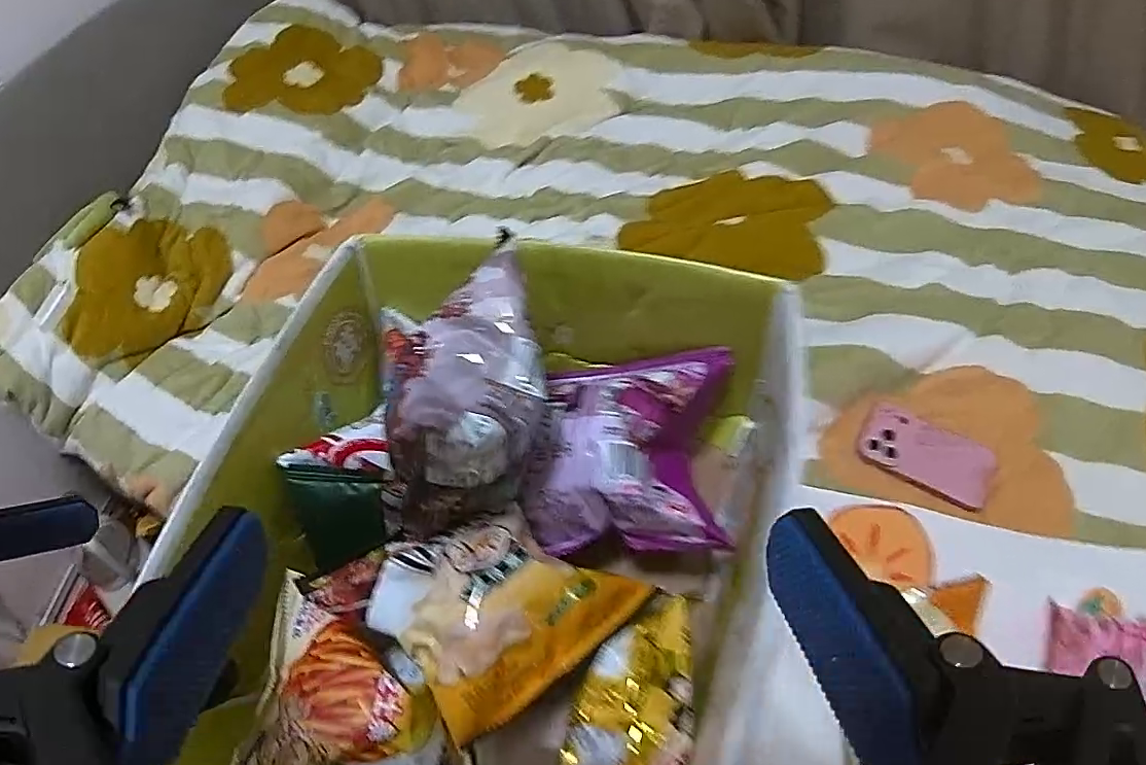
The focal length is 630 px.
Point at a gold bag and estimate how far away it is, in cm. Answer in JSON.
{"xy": [635, 718], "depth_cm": 20.2}
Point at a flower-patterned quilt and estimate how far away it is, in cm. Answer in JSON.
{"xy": [716, 151], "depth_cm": 80.5}
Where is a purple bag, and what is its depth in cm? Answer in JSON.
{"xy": [635, 450], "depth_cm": 27.4}
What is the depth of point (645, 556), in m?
0.301
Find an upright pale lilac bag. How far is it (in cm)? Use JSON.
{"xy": [468, 388], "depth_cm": 23.4}
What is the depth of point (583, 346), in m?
0.345
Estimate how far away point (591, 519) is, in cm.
27.2
